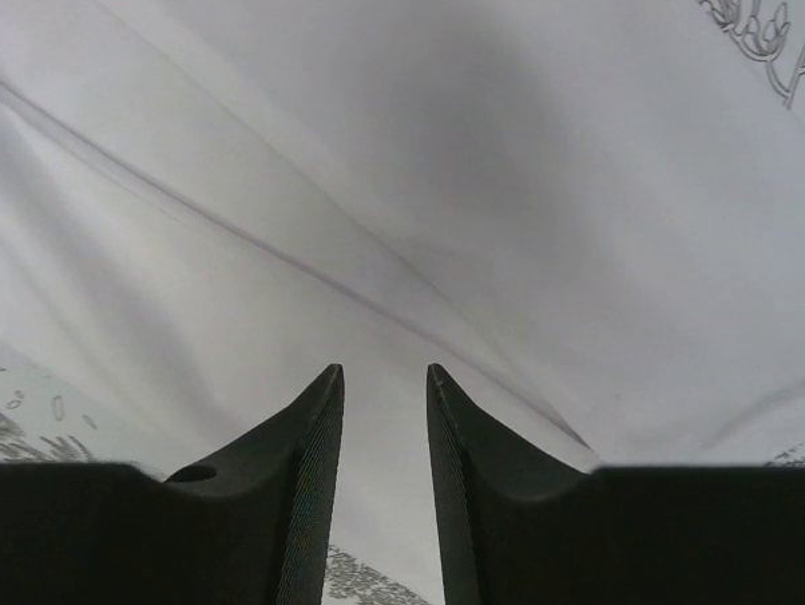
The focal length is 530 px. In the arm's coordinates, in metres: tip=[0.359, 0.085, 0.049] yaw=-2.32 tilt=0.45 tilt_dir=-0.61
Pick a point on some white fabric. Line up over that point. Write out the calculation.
White fabric: at (234, 186)
Going straight down, the gripper lands at: (392, 317)
Offset right in the image ≈ -0.050 m
Offset up in the image ≈ 0.045 m
Image right, in the arm's axes = (cos(yaw), sin(yaw)) = (cos(-2.32), sin(-2.32)) = (-0.681, -0.732)
Image up, in the arm's axes = (-sin(yaw), cos(yaw)) = (0.732, -0.681)
Move = offset right × image right + offset up × image up = -0.050 × (-0.681, -0.732) + 0.045 × (0.732, -0.681) = (0.067, 0.006) m
New position = tip + move = (0.359, 0.085) + (0.067, 0.006) = (0.426, 0.091) m
Distance to move = √(0.067² + 0.006²) = 0.067 m
Lined up before moving (within 0.02 m)? 0.067 ≥ 0.02, so no
